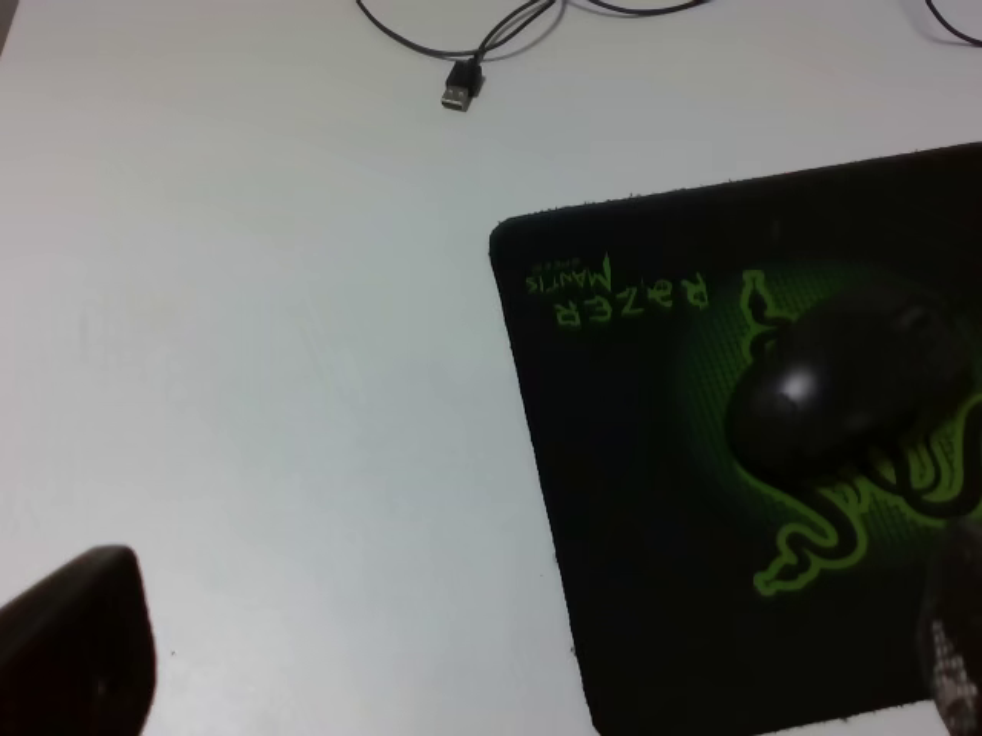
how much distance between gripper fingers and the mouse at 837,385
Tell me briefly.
The gap from the gripper tips to the mouse at 837,385 is around 26.6 cm.
